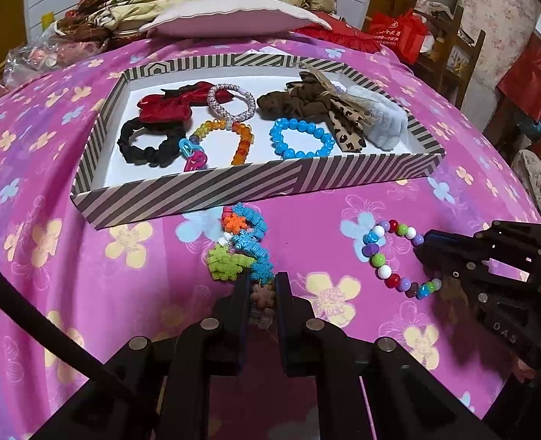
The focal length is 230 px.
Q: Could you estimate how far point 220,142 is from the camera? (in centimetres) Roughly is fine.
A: 19 centimetres
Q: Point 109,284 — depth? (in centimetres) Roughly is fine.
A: 11 centimetres
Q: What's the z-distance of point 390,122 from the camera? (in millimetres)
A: 196 millimetres
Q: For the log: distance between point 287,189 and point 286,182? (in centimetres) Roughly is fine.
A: 1 centimetre
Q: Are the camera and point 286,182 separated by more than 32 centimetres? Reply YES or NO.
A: NO
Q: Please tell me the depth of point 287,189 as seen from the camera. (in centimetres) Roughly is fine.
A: 16 centimetres
